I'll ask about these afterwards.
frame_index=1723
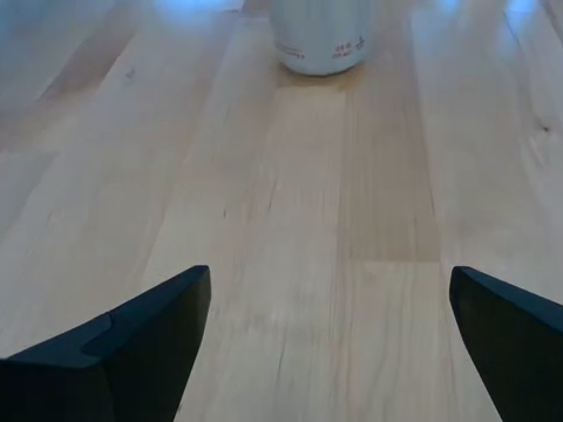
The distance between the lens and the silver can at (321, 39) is 24 cm.
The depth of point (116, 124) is 26 cm.
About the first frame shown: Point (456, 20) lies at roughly 28 cm from the camera.
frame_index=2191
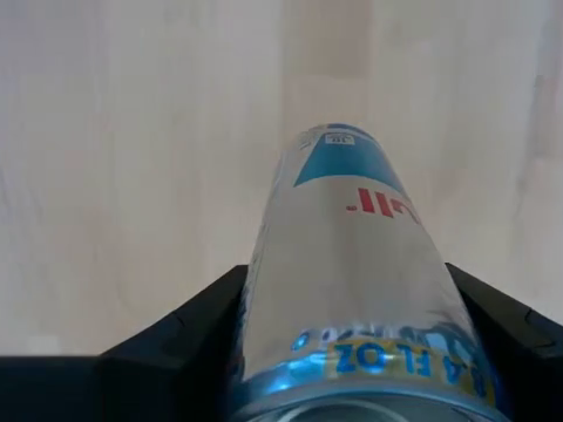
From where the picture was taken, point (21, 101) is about 21 cm away.
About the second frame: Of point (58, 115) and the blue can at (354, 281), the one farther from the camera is point (58, 115).
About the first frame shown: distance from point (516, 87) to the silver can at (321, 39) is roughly 12 cm
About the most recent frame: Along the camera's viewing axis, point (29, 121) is 21 cm out.
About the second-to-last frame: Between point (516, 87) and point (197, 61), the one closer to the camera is point (516, 87).
